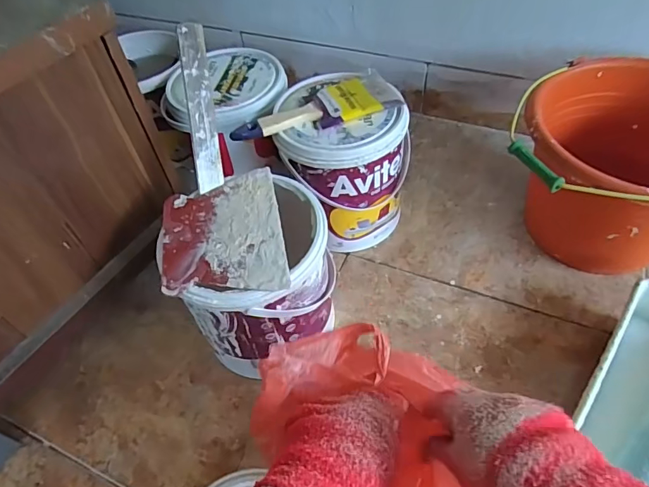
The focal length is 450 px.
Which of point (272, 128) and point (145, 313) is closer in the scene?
point (272, 128)

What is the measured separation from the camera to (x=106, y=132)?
50.1 centimetres

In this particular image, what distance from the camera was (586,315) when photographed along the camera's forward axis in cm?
60.0

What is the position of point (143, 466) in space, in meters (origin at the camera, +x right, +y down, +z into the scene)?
(-0.211, 0.261, 0.526)

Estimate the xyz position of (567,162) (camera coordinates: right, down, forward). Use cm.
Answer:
(27.7, -9.2, 51.2)

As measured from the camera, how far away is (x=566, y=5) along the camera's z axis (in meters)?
0.652

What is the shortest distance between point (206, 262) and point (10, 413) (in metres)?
0.361

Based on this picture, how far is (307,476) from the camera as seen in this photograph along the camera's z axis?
0.276 m

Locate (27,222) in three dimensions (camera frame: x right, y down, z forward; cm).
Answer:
(-30.6, -2.2, 46.4)

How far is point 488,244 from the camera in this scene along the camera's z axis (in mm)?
687

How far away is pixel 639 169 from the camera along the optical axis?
26.53 inches

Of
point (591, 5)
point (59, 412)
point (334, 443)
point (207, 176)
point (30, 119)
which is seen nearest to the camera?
point (334, 443)

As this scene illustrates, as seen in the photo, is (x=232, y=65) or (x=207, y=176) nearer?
(x=207, y=176)

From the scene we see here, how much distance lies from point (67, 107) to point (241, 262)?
235 millimetres

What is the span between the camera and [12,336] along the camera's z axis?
1.626ft

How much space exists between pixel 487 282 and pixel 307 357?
36.0 cm

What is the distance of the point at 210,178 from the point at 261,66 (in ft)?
0.858

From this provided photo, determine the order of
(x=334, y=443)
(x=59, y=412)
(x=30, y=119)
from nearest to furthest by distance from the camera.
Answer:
(x=334, y=443) < (x=30, y=119) < (x=59, y=412)

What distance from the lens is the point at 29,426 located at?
0.563m

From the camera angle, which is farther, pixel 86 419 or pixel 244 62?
pixel 244 62

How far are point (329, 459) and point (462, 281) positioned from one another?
422 mm

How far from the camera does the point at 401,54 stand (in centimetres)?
82.7

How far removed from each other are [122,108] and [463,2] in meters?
0.561
